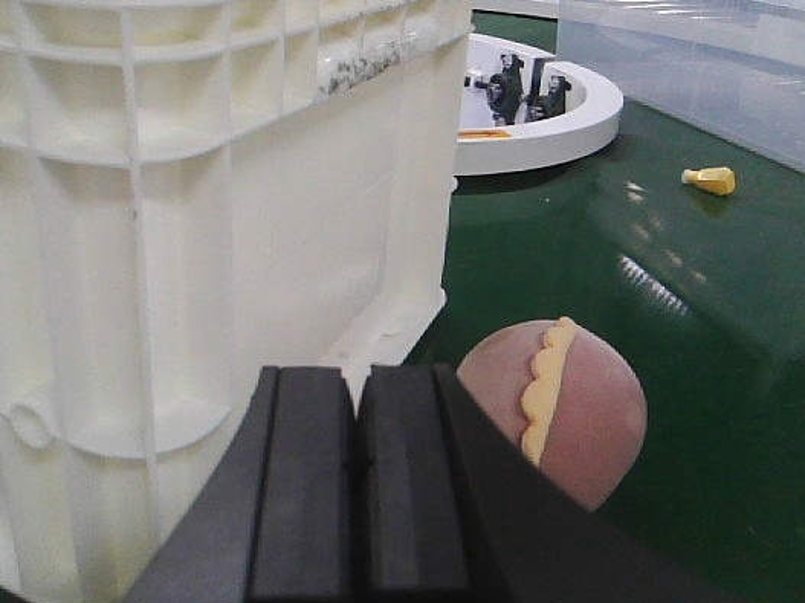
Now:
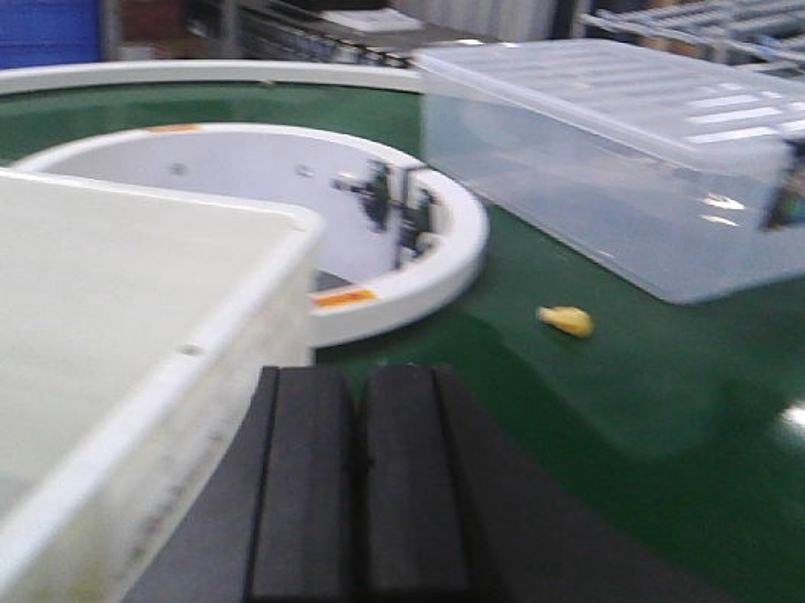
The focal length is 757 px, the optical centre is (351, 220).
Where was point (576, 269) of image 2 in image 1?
[719, 149]
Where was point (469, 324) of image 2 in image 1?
[602, 179]
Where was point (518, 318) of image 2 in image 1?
[654, 177]
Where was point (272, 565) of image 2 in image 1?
on the gripper
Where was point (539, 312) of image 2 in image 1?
[680, 172]
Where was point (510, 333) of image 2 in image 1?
[648, 187]
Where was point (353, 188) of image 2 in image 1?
[482, 84]
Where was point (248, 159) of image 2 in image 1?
hidden
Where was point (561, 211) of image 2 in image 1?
[705, 97]
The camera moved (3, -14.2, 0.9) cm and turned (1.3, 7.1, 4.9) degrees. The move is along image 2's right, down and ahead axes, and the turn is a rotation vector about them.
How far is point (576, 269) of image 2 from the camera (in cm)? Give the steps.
Match in image 1: (719, 149)
Lens distortion: small
Corrected for the turn = (719, 149) rotated by (-1.3, -7.1, -4.9) degrees = (602, 144)
Parallax in y = 144 - 269 = -125 px
Pixels from centre = 144 - 220 = -76 px
Depth = (focal length * move down - pixels from centre * move ahead) / parallax = (757 * (-14.2) - (-76) * 0.9) / (-125) = (-10749.4 - (-68.4)) / (-125) = -10681 / (-125) = 85.4 cm
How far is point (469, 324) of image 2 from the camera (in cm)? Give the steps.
Match in image 1: (602, 179)
Lens distortion: small
Corrected for the turn = (602, 179) rotated by (-1.3, -7.1, -4.9) degrees = (498, 181)
Parallax in y = 181 - 324 = -143 px
Pixels from centre = 181 - 220 = -39 px
Depth = (focal length * move down - pixels from centre * move ahead) / parallax = (757 * (-14.2) - (-39) * 0.9) / (-143) = (-10749.4 - (-35.1)) / (-143) = -10714.3 / (-143) = 74.9 cm
